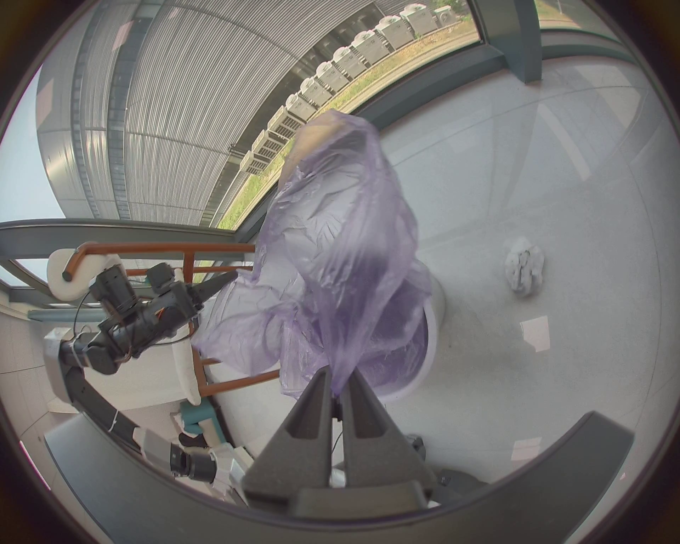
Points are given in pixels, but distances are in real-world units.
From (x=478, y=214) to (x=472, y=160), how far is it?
0.413 feet

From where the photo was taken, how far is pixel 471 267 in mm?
324

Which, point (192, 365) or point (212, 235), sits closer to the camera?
point (192, 365)

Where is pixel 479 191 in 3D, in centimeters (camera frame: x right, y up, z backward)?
(28.9, 16.8, -30.7)

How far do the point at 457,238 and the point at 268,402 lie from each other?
122.1 cm

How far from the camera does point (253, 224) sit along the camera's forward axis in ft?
2.774

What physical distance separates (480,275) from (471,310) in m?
0.072

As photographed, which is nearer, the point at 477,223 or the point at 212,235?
the point at 477,223

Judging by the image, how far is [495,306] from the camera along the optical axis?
0.290 meters

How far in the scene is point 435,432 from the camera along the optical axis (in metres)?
0.342

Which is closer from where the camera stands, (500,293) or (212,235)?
(500,293)

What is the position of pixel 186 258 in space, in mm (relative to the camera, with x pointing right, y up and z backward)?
(-414, 38, -410)

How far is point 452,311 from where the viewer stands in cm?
34.7

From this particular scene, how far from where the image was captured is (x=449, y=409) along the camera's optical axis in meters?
0.325

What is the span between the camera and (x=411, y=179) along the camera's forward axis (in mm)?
405

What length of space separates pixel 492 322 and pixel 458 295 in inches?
3.49

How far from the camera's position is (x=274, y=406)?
872 mm

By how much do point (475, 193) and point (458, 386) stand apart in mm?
414

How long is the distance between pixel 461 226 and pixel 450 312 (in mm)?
181

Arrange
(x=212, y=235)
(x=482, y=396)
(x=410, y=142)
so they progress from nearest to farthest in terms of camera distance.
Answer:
(x=482, y=396), (x=410, y=142), (x=212, y=235)

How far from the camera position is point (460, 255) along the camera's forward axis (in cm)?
33.8

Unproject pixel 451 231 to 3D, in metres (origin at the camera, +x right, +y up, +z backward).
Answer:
(0.238, 0.087, -0.350)

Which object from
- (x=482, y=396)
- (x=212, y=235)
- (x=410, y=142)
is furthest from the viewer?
(x=212, y=235)
